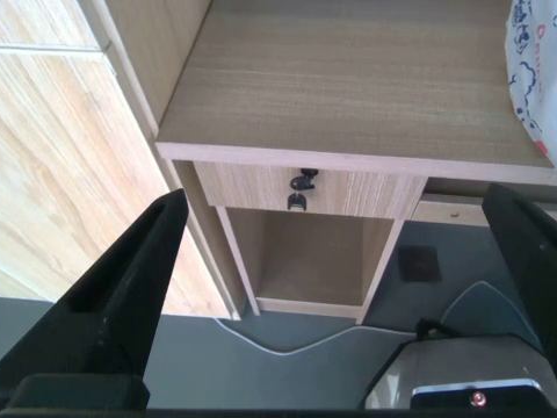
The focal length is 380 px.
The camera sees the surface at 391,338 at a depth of 99.5 cm.
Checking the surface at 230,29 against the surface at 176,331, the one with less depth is the surface at 230,29.
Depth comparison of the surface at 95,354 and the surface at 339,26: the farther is the surface at 339,26.
